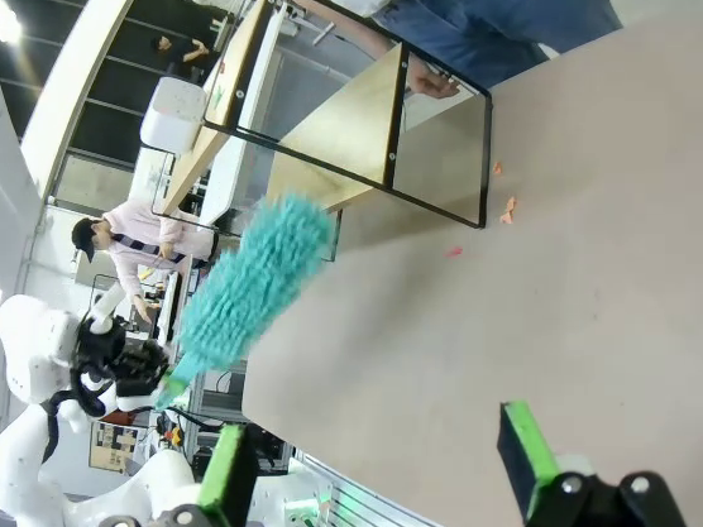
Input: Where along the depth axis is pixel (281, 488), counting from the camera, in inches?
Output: 38.0 in
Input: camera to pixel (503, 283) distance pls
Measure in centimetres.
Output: 51.3 cm
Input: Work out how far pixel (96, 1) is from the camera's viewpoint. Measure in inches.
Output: 179.9 in
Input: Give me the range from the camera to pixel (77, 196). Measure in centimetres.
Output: 515.3 cm
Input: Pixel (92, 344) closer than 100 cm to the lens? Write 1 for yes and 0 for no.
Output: 1
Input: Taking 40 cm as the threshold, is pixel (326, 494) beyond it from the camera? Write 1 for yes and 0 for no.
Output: 1
